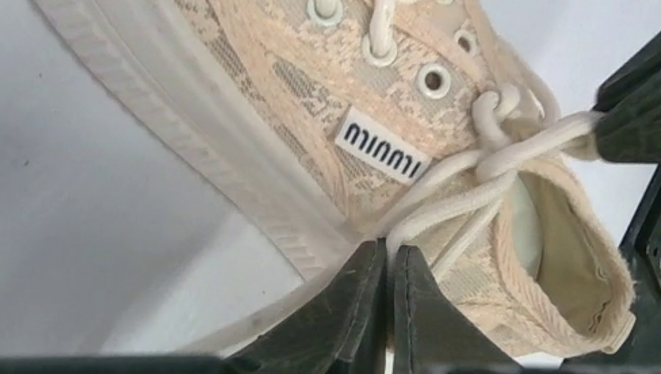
Of point (625,45) and point (39,180), the more distant from the viewpoint is point (625,45).
In camera coordinates, point (4,339) has a depth of 15.7 cm.
In this image, the depth of point (225,106) is roughly 13.9 cm.
